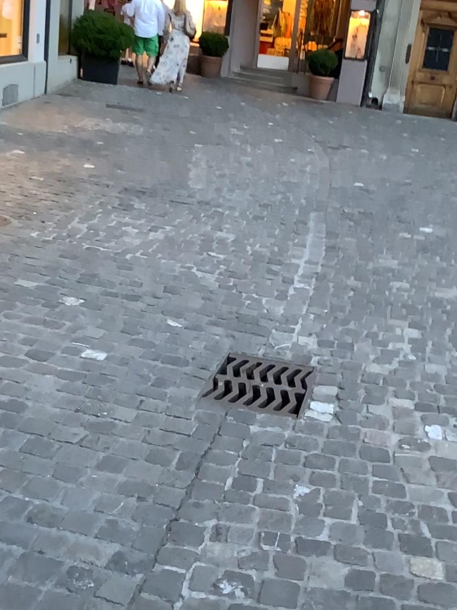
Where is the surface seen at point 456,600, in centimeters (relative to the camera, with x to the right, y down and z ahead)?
(55, 71, 199)

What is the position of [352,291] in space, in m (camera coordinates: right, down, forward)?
(0.66, -0.07, 4.37)

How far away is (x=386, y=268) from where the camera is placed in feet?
15.7

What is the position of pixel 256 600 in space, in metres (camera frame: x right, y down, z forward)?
(0.06, 0.69, 1.95)

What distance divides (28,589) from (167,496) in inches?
21.2

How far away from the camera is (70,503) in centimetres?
223

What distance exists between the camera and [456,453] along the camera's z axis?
273cm

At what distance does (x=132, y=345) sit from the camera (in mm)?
3346

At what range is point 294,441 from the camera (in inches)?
107

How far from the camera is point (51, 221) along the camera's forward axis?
16.2 ft

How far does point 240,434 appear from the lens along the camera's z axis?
8.99ft

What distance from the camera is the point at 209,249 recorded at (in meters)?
4.81

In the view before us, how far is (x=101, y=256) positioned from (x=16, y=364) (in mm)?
1505

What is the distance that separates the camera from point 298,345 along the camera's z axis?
3580 millimetres
